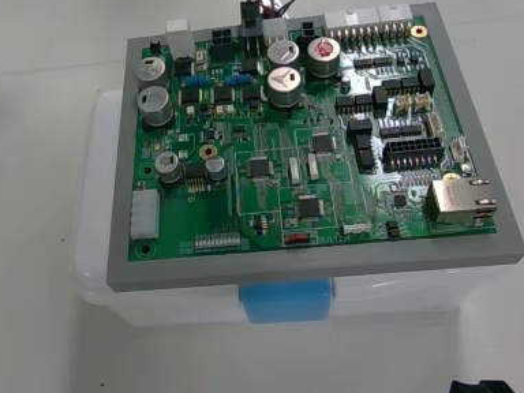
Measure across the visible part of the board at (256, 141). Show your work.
Physical size ≈ 17.1 cm
Endpoints: (133, 151), (458, 125)
Size in pixels = √((458 − 133)² + (151 − 125)²) = 326 px
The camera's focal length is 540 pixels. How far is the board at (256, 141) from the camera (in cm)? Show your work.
Distance = focal length × physical size / size in pixels = 540 × 17.1 / 326 = 28.3 cm
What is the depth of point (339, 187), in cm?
26.5
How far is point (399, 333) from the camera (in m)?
0.359
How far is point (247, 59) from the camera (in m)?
0.313
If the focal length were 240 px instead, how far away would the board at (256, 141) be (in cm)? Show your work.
Distance = focal length × physical size / size in pixels = 240 × 17.1 / 326 = 12.6 cm
